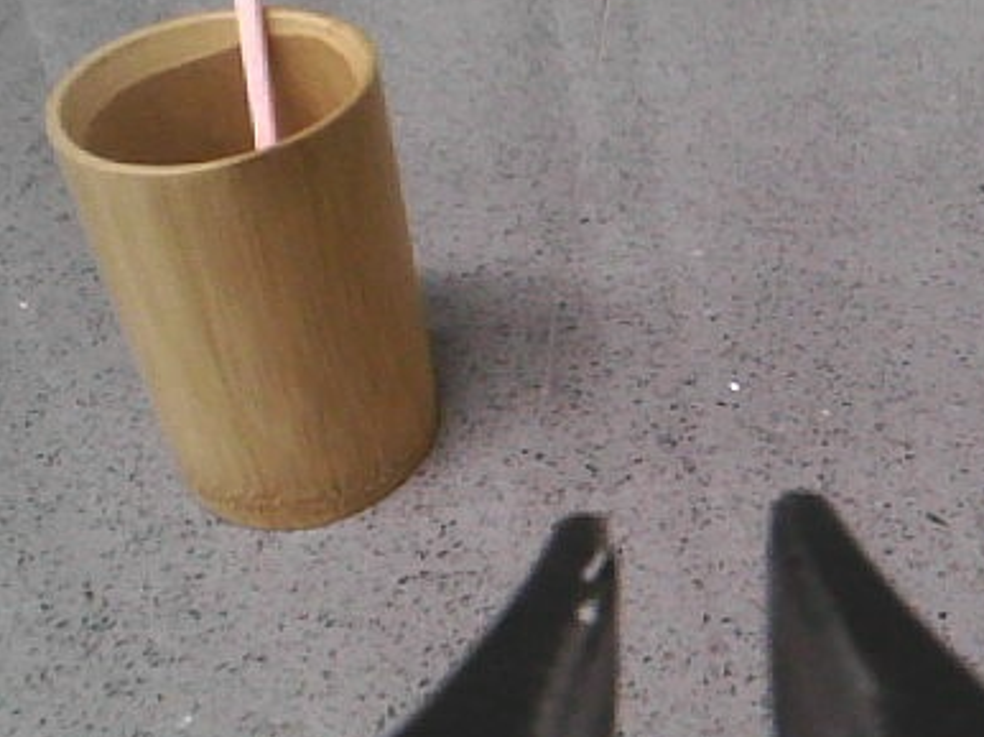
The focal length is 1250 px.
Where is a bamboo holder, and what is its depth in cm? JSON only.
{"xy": [258, 271], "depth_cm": 30.6}
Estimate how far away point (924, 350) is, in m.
0.427
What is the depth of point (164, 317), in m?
0.314
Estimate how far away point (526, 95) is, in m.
0.564
